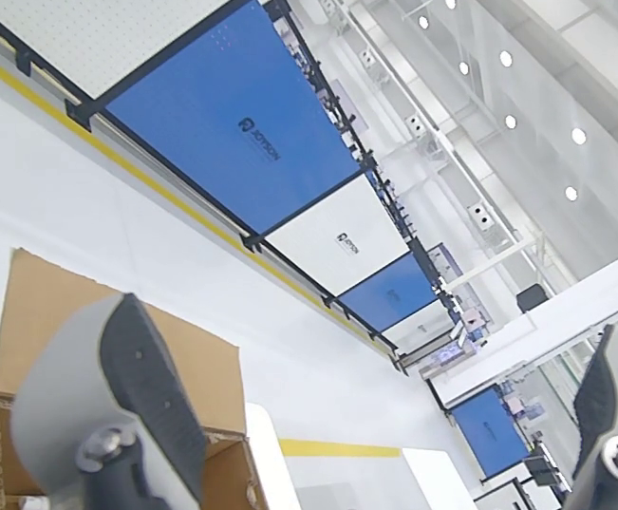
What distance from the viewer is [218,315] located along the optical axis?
2616 mm

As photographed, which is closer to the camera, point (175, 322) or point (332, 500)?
point (175, 322)

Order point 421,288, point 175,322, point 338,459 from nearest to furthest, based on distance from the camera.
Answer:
1. point 175,322
2. point 338,459
3. point 421,288

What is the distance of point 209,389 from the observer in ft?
1.767

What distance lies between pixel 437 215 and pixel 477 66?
8.256 feet

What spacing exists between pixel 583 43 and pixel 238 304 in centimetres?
560.6

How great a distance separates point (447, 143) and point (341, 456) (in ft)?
19.524

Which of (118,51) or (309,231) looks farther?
(309,231)

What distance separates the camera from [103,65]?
2403mm

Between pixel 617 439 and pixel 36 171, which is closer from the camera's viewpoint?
pixel 617 439

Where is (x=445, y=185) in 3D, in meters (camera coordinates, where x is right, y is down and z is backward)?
(2.245, -1.149, -7.390)

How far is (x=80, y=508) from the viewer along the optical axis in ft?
0.255

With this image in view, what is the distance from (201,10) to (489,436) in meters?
6.327

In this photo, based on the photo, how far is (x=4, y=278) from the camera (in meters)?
1.476

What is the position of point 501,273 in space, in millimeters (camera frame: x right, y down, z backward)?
(3135, 273, -7085)

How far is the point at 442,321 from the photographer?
612.8cm

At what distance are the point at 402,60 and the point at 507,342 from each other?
16.270 feet

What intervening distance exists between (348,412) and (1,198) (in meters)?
2.731

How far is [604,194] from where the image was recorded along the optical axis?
6.105 meters

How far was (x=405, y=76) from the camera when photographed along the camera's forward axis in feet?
25.427

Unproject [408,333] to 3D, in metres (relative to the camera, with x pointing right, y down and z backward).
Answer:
(1.375, 1.079, -6.094)

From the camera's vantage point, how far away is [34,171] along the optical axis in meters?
1.941

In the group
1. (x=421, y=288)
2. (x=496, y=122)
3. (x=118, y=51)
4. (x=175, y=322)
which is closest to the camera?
(x=175, y=322)
